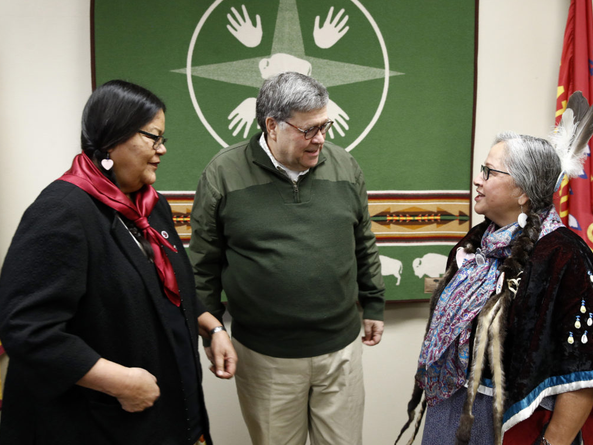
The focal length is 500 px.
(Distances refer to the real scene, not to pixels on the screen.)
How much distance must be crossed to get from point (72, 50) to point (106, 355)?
62.9 inches

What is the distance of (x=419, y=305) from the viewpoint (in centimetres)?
251

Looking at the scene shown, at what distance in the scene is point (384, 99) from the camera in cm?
230

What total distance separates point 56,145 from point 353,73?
53.9 inches

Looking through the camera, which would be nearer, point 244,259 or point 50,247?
point 50,247

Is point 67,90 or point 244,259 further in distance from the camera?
point 67,90

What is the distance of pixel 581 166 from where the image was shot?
1.52 metres

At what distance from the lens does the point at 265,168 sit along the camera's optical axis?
5.68ft

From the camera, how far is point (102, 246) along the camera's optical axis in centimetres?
110

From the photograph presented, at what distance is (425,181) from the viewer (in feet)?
7.73

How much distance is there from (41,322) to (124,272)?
0.19m

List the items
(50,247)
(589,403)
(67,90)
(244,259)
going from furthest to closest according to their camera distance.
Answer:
(67,90) > (244,259) > (589,403) > (50,247)

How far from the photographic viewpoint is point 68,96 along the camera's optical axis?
7.23ft

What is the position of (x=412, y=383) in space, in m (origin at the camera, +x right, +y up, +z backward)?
(0.60, -0.83, -2.58)

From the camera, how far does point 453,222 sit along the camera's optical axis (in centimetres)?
241

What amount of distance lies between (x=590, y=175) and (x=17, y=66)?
8.52 feet

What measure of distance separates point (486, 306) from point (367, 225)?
0.64 metres

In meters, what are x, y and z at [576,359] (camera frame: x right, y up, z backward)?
(0.73, -0.36, -1.30)

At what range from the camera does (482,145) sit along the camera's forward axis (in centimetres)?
244

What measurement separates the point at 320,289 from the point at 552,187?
2.57ft

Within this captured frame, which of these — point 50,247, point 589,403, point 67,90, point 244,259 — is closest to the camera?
point 50,247

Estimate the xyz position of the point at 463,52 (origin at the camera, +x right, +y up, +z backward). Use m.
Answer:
(0.77, 0.79, -2.31)

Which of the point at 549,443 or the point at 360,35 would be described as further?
the point at 360,35
